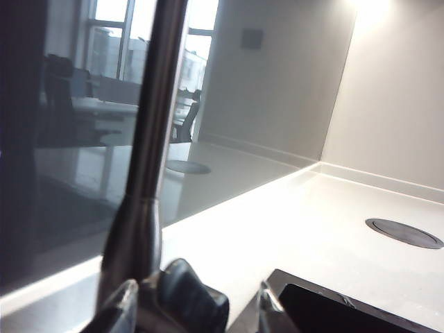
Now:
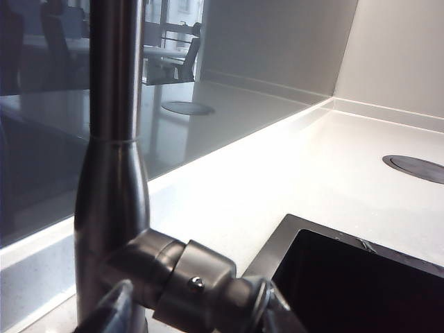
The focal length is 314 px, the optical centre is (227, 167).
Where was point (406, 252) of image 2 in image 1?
[383, 308]
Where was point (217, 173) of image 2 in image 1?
[212, 228]
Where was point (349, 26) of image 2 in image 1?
[333, 100]
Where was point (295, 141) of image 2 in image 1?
[285, 201]
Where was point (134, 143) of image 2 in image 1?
[156, 200]
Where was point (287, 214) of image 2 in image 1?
[275, 269]
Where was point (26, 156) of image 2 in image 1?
[60, 207]
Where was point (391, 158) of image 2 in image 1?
[373, 221]
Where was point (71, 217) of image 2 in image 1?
[86, 262]
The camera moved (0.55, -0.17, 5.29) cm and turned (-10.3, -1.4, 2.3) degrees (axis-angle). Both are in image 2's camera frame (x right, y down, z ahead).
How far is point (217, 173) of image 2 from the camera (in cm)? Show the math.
In image 1: (212, 228)
Lens distortion: small
With the camera's turn undone = (212, 228) rotated by (10.3, 1.4, -2.3) degrees = (221, 171)
Shift in x = 221 - 217 = 4 px, too small to triangulate
Depth ≈ 45.0 cm
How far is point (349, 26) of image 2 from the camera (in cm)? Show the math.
In image 1: (333, 100)
Lens distortion: small
With the camera's turn undone = (333, 100) rotated by (10.3, 1.4, -2.3) degrees = (344, 32)
Shift in y = 32 - 26 = 6 px, too small to triangulate
Depth ≈ 111.2 cm
